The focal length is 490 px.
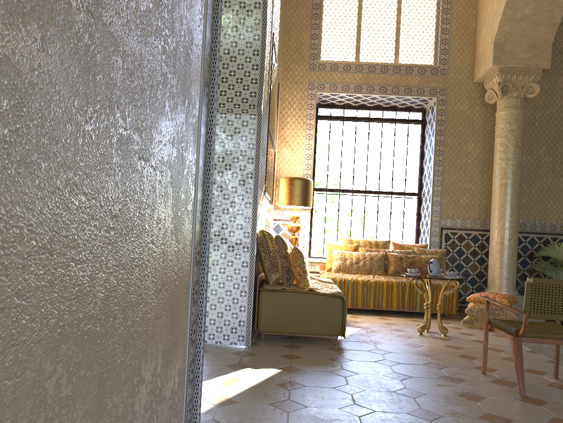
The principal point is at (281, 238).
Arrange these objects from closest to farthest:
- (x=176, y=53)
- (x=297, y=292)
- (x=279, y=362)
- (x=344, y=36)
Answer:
1. (x=176, y=53)
2. (x=279, y=362)
3. (x=297, y=292)
4. (x=344, y=36)

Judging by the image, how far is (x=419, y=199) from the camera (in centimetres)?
1235

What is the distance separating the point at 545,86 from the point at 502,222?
3585mm

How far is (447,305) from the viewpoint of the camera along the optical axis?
10.1 metres

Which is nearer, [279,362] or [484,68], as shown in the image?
[279,362]

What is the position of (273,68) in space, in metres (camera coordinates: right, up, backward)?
(-0.14, 2.97, -8.49)

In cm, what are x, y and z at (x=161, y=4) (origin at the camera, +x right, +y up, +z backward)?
(-48, 94, -196)

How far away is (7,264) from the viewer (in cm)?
101

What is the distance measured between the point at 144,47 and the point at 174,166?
0.62m

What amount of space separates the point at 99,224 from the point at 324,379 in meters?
4.16

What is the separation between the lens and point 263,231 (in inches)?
279

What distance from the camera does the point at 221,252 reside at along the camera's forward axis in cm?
653

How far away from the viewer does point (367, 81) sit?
451 inches

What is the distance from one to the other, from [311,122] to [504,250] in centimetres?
517

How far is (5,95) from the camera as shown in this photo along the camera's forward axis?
968mm

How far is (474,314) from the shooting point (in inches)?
359

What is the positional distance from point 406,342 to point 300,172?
5.36m

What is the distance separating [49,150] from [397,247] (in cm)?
1061

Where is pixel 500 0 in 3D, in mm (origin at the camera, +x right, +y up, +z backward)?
(4506, 4908, -10037)

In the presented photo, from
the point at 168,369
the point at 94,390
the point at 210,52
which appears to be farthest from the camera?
the point at 210,52

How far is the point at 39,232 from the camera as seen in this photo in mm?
1123

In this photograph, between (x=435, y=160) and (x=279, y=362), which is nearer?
(x=279, y=362)

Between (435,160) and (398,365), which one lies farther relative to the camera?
(435,160)
